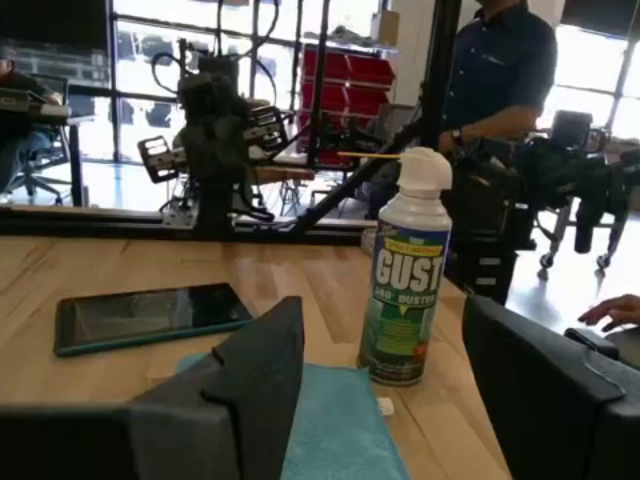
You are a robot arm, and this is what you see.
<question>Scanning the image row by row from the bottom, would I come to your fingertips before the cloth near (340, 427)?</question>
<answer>no</answer>
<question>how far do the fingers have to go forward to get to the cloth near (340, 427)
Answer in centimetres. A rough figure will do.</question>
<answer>17</answer>
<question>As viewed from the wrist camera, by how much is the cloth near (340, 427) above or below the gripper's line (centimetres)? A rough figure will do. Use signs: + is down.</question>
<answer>19</answer>
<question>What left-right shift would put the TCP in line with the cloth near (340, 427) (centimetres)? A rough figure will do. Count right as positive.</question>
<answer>-2</answer>
